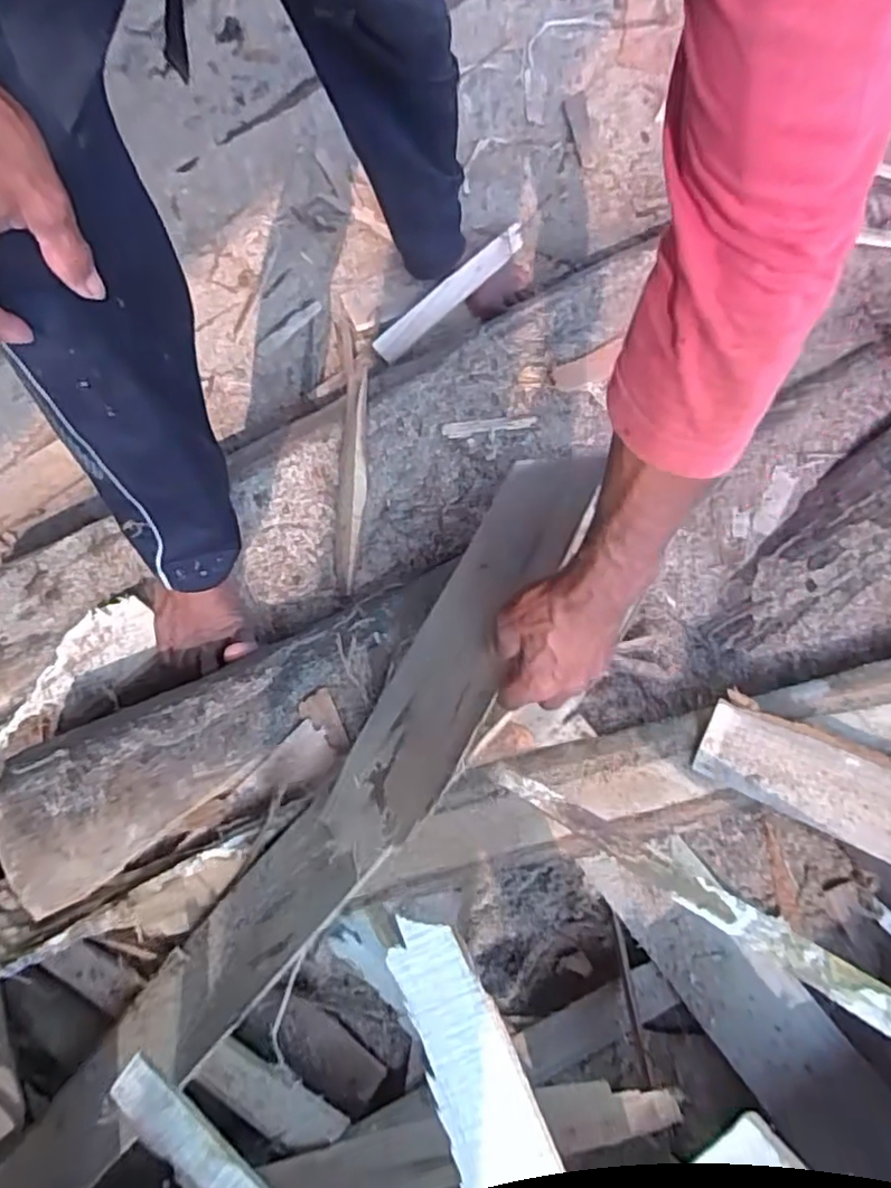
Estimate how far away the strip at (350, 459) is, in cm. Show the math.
Opposite edges: (353, 329), (350, 596)
Actual span ≈ 31.5 cm
Span in the image = √((353 − 350)² + (596 − 329)²) = 267 px
Focal length ≈ 700 px
Distance from the camera = focal length × actual span / span in the image = 700 × 31.5 / 267 = 82.6 cm
